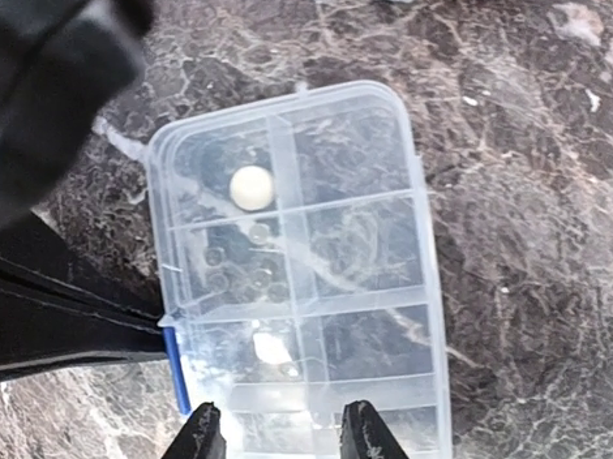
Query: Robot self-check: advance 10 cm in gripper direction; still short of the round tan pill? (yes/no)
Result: No.
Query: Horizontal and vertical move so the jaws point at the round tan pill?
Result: 0.9 cm to the left / 3.6 cm up.
